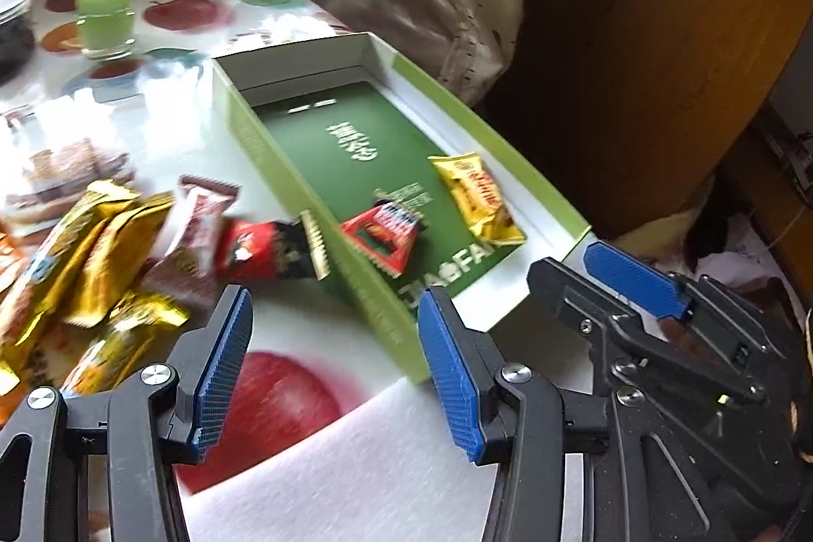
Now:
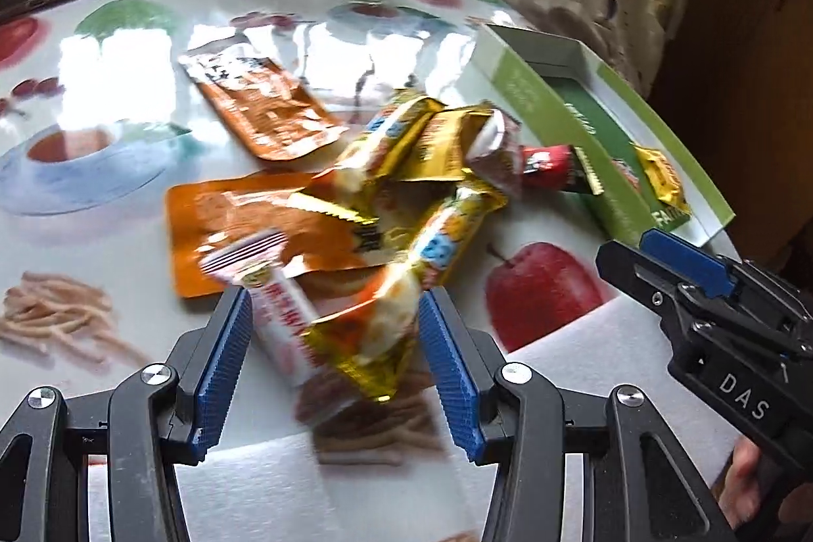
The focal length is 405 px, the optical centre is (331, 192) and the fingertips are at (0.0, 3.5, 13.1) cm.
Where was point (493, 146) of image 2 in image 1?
[171, 247]
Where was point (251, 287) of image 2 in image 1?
out of view
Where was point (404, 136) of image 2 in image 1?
[65, 265]
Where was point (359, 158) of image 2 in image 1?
[3, 315]
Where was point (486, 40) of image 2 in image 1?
[215, 79]
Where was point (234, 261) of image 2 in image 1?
out of view
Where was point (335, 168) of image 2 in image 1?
out of view
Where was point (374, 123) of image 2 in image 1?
[32, 260]
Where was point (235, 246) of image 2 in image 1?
out of view
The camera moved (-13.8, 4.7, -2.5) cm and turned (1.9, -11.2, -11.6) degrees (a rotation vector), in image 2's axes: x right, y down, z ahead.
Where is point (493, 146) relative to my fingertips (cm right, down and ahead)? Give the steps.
Same point in image 1: (171, 247)
Lens distortion: too large to triangulate
Depth ≈ 21.8 cm
Right of the camera ≈ 9.3 cm
Down from the camera ≈ -2.7 cm
From the fingertips = (right, down, depth) - fingertips = (9.3, -2.7, 21.8) - (0.0, 3.5, 13.1) = (9.3, -6.2, 8.7) cm
Between the fingers? no
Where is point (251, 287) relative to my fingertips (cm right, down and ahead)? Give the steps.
Same point in image 1: out of view, so can't triangulate
Depth ≈ 13.9 cm
Right of the camera = (x - centre x) * depth / focal length = (251 - 331) * 13.9 / 405 = -2.7 cm
Down from the camera = (y - centre y) * depth / focal length = (287 - 192) * 13.9 / 405 = 3.3 cm
From the fingertips = (right, down, depth) - fingertips = (-2.7, 3.3, 13.9) - (0.0, 3.5, 13.1) = (-2.7, -0.2, 0.8) cm
Between the fingers? maybe
